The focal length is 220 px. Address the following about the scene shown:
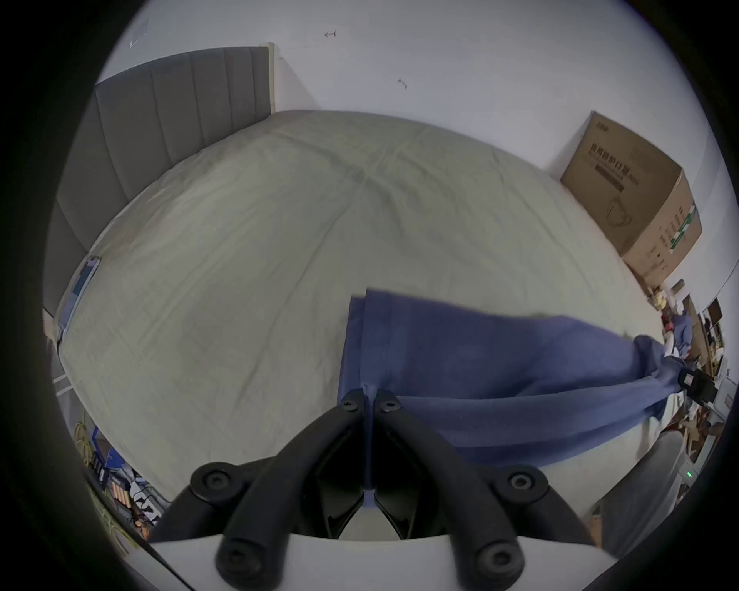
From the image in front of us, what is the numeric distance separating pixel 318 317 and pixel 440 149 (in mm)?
563

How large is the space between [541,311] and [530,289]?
0.03 meters

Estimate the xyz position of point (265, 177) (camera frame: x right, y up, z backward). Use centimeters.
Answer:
(-17.4, 19.8, -30.3)

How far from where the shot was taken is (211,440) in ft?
0.36

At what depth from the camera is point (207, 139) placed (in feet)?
1.43

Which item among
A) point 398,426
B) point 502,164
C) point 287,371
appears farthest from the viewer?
point 502,164

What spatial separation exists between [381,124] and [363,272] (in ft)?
2.25

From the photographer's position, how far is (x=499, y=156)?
615 millimetres

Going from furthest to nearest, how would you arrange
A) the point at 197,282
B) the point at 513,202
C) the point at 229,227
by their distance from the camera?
the point at 513,202 > the point at 229,227 > the point at 197,282

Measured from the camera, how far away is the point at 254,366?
148mm

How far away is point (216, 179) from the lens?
0.982ft

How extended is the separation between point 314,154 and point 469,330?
41.7 centimetres

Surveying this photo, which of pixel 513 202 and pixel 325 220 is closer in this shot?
pixel 325 220

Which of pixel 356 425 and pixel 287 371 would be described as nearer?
pixel 356 425

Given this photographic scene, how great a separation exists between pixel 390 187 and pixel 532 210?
13.06 inches

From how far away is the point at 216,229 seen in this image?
22.6cm

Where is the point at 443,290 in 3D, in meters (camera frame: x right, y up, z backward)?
(0.074, 0.006, -0.209)

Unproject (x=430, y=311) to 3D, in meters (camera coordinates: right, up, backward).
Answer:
(0.053, -0.013, -0.186)

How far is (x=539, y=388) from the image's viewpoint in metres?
0.15

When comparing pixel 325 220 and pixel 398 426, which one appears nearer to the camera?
pixel 398 426

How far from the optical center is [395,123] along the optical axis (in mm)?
628

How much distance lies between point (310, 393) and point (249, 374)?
0.05m

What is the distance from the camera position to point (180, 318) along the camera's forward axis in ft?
0.52
